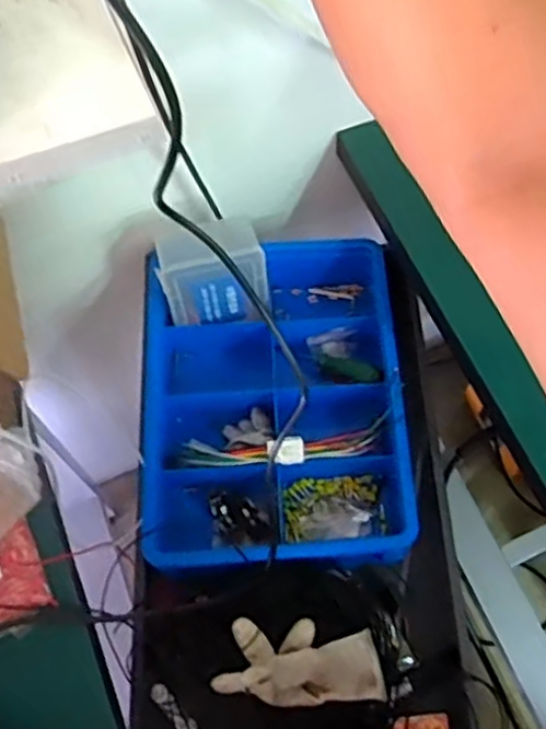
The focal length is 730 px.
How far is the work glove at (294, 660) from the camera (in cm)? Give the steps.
Opposite edges: (209, 683), (386, 687)
True size ~ 17.9 cm
Apparent size = sqrt((386 - 209)**2 + (687 - 683)**2) = 177 px
Distance from the camera = focal length * true size / apparent size = 730 * 17.9 / 177 = 73.8 cm
